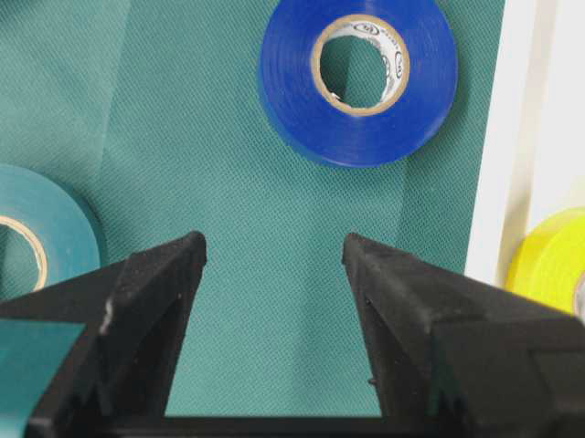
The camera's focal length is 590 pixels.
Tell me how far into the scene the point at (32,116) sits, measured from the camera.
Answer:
21.9 cm
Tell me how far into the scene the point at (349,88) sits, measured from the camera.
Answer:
23.6 cm
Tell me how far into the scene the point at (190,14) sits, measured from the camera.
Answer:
22.7 cm
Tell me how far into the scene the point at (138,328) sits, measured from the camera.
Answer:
10.1 cm
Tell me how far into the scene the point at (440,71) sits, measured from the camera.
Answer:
22.2 cm
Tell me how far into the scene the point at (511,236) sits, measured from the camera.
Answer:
24.4 cm
